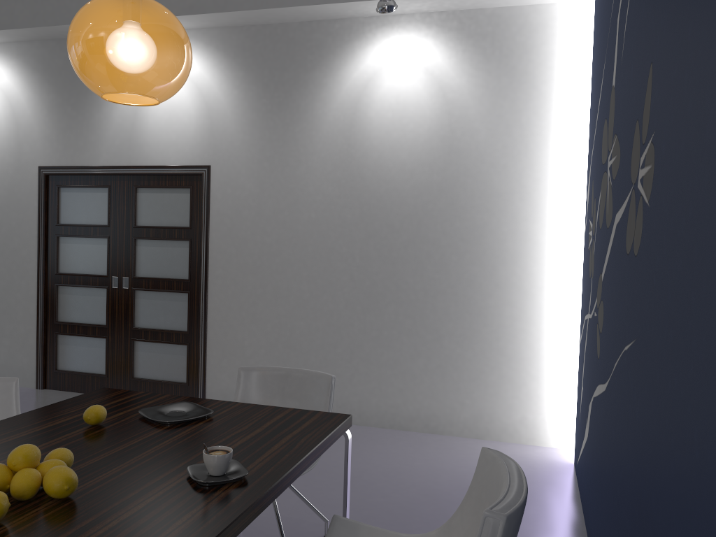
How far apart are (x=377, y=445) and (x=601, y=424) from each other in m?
2.05

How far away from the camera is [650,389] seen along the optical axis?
65.4 inches

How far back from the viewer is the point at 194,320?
209 inches

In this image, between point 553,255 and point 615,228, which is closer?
point 615,228

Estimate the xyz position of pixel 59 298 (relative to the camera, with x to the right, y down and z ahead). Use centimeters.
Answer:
(-275, 28, 572)

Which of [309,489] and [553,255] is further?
[553,255]

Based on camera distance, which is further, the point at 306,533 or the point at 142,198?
the point at 142,198

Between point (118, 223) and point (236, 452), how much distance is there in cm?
410

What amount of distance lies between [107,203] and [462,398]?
3.52 m

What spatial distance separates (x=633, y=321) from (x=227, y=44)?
4.23 m

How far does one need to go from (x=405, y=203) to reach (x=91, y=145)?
2908mm

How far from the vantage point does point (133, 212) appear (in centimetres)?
545

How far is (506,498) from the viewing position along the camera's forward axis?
1.58 m

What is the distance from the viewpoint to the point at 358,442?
4506 mm

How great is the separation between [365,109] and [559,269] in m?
1.90

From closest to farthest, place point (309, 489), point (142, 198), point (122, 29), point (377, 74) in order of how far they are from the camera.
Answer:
point (122, 29) < point (309, 489) < point (377, 74) < point (142, 198)

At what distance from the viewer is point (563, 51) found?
442 centimetres

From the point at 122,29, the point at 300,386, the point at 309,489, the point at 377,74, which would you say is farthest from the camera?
the point at 377,74

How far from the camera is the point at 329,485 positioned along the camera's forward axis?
3.68 meters

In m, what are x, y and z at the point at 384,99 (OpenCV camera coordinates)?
(0.21, -1.30, 4.79)

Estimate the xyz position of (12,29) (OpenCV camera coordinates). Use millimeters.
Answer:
(-2995, -2068, 5371)

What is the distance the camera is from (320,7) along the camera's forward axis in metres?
4.64

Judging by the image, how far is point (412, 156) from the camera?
15.5 ft
